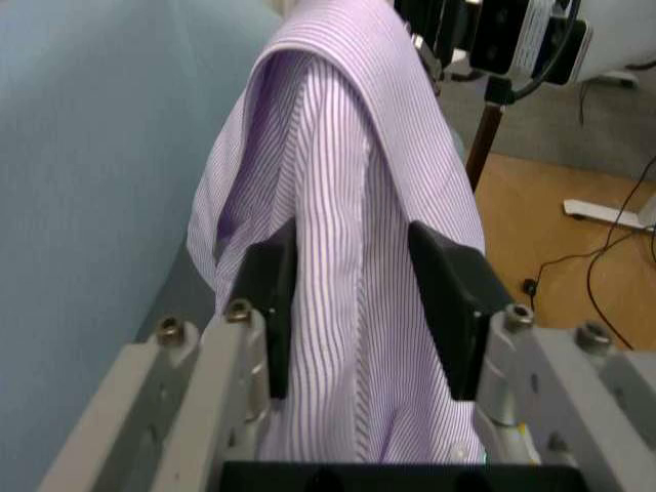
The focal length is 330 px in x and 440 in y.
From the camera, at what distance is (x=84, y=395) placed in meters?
0.519

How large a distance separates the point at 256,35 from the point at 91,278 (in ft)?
1.411

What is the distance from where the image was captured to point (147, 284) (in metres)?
0.625

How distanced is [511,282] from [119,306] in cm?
114.1

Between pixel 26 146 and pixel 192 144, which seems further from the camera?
pixel 192 144

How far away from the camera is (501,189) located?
135.6cm

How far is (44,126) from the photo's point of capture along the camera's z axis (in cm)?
41.9

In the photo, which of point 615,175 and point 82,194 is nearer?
point 82,194

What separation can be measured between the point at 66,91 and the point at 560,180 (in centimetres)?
162.9

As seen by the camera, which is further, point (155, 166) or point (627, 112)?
point (627, 112)

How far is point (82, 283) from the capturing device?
49.1cm

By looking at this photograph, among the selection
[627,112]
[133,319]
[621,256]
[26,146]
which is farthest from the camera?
[627,112]

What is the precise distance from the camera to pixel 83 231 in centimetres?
48.4

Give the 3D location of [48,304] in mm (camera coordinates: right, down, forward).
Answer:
(-372, 58, 444)

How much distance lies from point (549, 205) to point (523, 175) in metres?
0.145

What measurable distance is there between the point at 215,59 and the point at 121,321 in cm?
41.5

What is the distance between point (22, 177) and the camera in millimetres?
399

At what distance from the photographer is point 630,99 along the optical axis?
1682mm

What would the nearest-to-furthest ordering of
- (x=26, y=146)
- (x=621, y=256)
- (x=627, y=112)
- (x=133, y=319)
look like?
(x=26, y=146)
(x=133, y=319)
(x=621, y=256)
(x=627, y=112)

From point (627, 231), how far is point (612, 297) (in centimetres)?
28.2

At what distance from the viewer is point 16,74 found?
39.2cm

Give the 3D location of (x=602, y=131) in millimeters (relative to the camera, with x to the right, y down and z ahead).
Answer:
(1302, -409, 1546)

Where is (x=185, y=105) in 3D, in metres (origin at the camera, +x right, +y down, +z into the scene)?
(-0.285, -0.218, 0.675)
